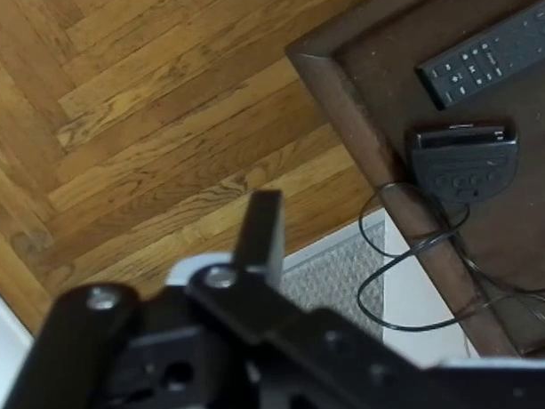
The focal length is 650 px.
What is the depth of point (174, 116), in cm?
134.2
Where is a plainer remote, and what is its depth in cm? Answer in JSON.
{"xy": [524, 36], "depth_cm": 53.9}
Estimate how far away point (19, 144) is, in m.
1.397
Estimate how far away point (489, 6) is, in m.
0.553
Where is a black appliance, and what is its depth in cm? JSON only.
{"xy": [466, 163], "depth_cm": 56.4}
